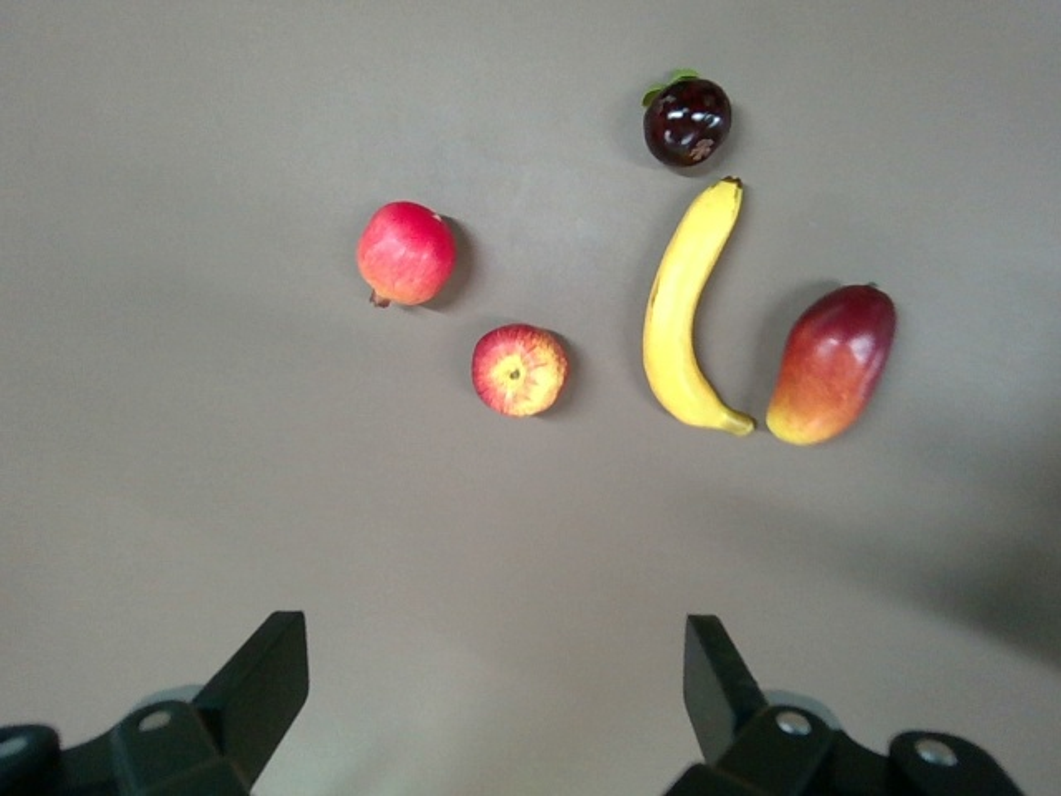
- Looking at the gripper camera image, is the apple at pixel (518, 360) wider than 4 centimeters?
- yes
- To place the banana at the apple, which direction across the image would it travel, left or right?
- left
